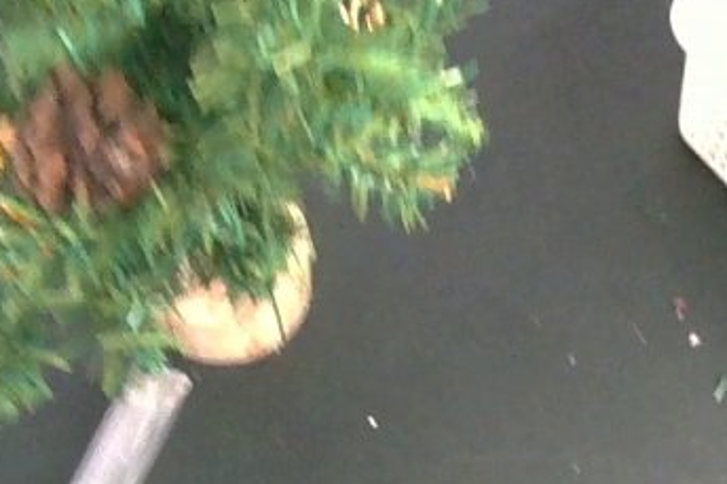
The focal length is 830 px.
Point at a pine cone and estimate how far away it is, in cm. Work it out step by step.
Location: (83, 140)
Edges: (27, 193), (138, 99)
Span in pixels = sqrt((138 - 27)^2 + (193 - 99)^2) = 145 px
True span: about 4.0 cm
Distance from the camera = focal length * true span / span in pixels = 830 * 4.0 / 145 = 22.9 cm
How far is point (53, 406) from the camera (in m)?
0.434
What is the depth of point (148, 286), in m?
0.250
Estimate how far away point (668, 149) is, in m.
0.574
